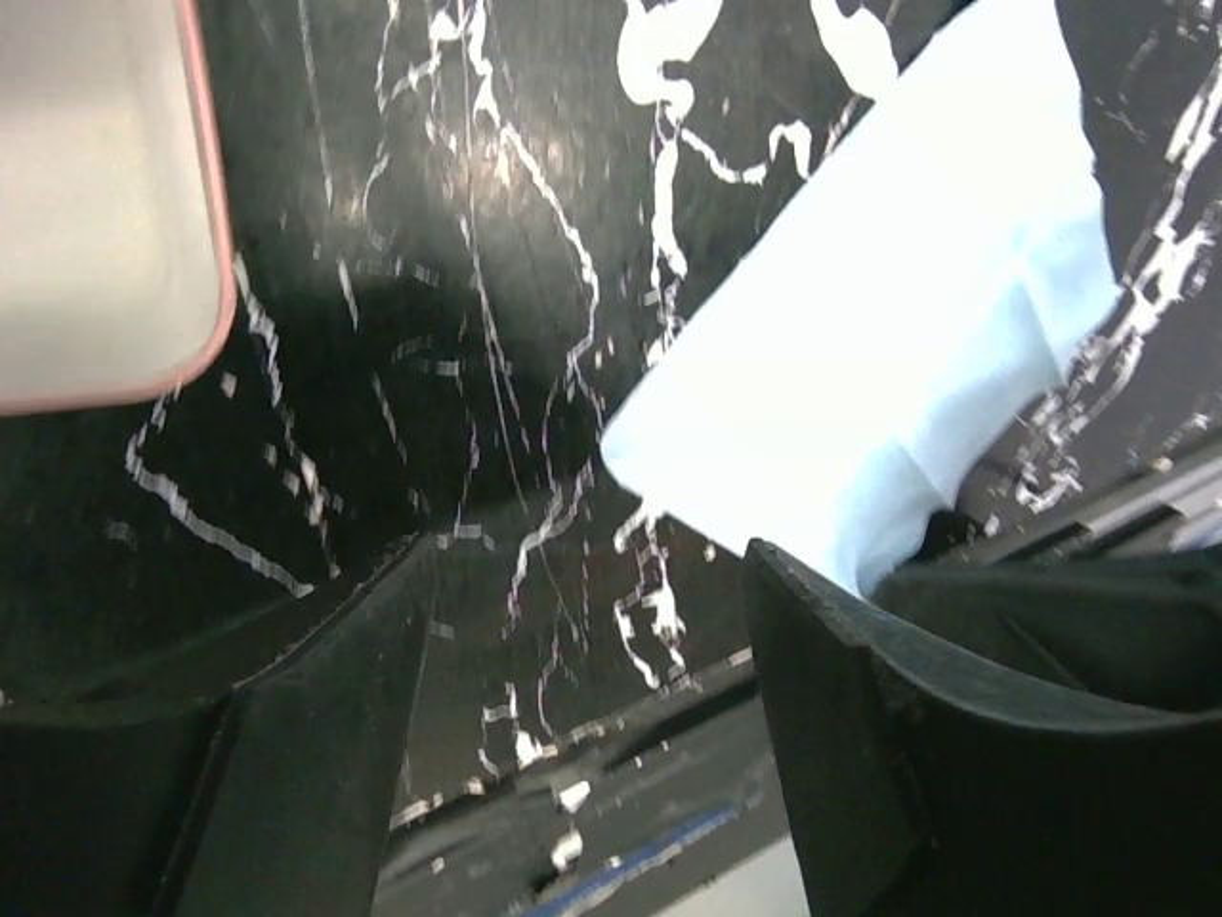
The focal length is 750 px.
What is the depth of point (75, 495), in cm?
12.0
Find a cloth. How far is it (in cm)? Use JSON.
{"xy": [898, 323], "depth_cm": 19.2}
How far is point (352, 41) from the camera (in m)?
0.10
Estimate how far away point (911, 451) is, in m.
0.22
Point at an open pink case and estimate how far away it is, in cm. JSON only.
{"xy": [96, 190], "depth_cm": 9.8}
